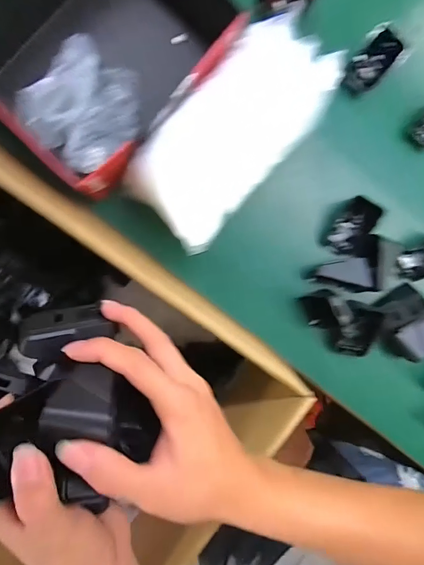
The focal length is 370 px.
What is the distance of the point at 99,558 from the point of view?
0.228 meters

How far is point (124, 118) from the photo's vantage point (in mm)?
420

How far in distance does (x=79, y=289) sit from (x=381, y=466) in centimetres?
52.8

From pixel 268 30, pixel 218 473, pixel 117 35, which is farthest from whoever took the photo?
pixel 117 35

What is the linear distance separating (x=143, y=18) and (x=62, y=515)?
1.996 feet

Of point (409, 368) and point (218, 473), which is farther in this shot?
point (409, 368)

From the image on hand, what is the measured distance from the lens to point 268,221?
479mm

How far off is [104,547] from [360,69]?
54.2 cm

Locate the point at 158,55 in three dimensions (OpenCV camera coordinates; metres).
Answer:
(-0.082, -0.352, 0.567)

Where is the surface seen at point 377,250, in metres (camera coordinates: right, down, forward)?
(0.194, -0.038, 0.429)

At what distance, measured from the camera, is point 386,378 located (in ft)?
1.563

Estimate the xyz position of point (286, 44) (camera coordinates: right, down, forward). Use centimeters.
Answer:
(7.2, -23.1, 35.5)

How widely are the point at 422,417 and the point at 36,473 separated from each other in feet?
1.566

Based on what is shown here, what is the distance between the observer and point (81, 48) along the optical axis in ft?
1.321

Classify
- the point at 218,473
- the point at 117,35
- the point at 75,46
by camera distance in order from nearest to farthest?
1. the point at 218,473
2. the point at 75,46
3. the point at 117,35

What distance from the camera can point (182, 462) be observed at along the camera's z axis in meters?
0.223

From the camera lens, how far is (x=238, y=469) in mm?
244

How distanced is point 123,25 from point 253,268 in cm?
39.6

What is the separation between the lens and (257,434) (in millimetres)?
446

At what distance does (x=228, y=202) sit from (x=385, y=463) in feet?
1.413

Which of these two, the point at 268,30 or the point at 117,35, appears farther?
the point at 117,35

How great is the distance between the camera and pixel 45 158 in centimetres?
35.6

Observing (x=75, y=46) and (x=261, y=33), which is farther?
(x=75, y=46)
